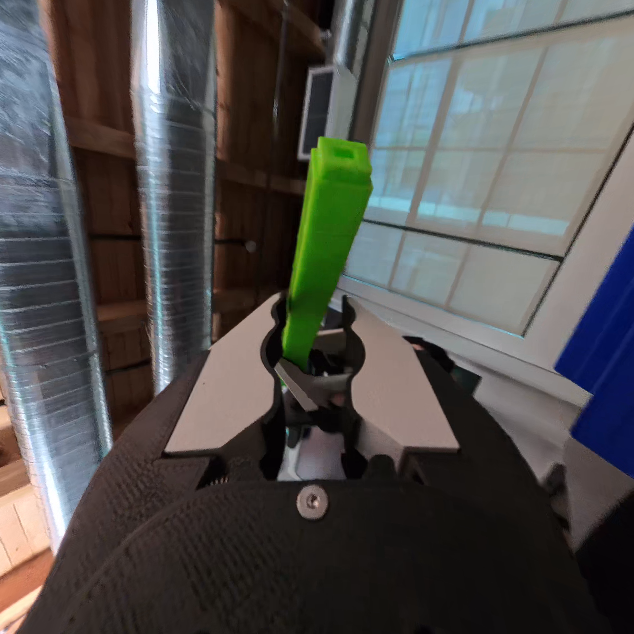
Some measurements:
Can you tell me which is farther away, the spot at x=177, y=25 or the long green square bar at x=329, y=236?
My answer is the spot at x=177, y=25.
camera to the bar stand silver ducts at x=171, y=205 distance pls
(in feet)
About 5.4 ft.
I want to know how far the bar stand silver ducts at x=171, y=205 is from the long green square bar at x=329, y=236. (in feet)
About 6.3 ft.
